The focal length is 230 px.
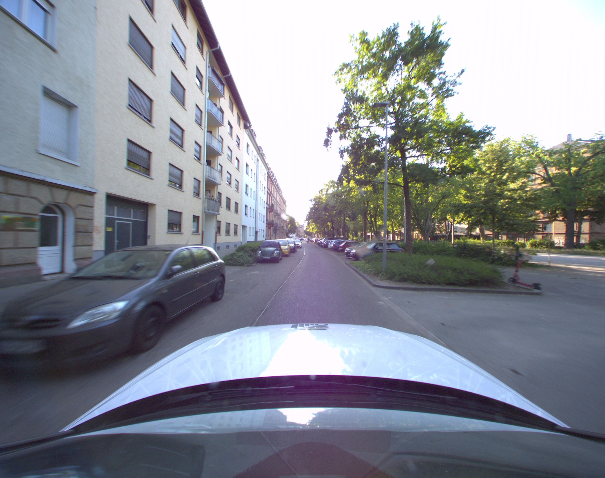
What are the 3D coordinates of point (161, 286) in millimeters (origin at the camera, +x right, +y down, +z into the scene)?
(-2263, 752, 3516)

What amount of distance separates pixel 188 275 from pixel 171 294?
0.57 meters

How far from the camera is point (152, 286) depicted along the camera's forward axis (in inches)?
131

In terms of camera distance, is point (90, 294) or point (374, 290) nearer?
point (90, 294)

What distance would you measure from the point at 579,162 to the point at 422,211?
79.1ft

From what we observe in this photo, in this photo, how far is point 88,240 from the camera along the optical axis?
8220mm

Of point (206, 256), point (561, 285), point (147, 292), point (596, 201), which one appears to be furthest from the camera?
point (596, 201)

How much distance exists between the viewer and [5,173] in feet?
19.0

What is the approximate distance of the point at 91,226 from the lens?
27.3 ft

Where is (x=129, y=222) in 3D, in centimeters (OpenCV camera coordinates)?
(-857, -75, 1096)

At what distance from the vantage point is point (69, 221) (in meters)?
7.77

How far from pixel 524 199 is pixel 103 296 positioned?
1970 cm

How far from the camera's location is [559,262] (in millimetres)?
15627

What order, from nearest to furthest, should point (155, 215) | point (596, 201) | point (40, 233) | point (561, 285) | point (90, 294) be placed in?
1. point (90, 294)
2. point (40, 233)
3. point (561, 285)
4. point (155, 215)
5. point (596, 201)

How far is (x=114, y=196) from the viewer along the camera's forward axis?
972cm

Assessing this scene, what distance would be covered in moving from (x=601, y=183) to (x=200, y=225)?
167ft

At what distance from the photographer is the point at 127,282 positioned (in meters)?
3.35

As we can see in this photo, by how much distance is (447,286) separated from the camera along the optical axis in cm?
733

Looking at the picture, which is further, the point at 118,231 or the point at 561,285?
the point at 118,231

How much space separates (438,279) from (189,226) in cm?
1539

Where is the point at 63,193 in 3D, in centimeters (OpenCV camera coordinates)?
(-788, -140, 732)

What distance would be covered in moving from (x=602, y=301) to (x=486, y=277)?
8.04 ft

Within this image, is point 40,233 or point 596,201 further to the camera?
point 596,201
